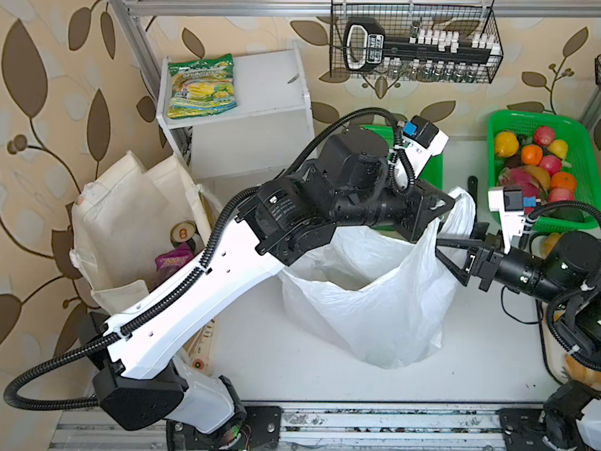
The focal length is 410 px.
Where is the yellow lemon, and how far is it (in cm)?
(506, 143), 109.6 cm
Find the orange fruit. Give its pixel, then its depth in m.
(532, 154), 1.106 m
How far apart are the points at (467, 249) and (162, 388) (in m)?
0.398
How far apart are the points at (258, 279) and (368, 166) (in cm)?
16.4
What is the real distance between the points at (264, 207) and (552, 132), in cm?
96.1
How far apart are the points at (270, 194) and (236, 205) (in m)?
0.040
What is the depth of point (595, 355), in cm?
51.4
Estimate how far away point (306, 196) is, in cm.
47.1
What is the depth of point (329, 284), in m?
0.629
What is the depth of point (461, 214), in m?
0.619
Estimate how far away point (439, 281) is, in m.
0.644
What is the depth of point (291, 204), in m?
0.425
